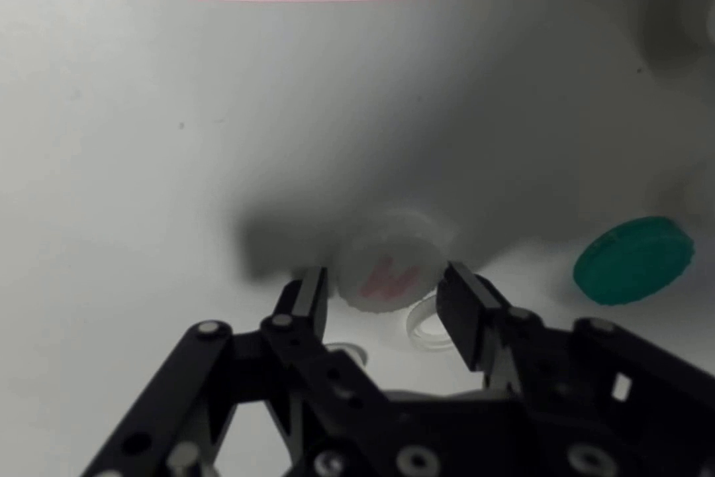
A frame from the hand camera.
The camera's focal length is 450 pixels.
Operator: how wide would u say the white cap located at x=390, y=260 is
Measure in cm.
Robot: About 3.8 cm.
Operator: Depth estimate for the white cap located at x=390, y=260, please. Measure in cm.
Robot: Around 15.4 cm.
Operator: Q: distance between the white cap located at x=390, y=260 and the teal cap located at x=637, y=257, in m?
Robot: I'd say 0.094 m.
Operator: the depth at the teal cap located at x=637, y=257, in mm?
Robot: About 167 mm from the camera.
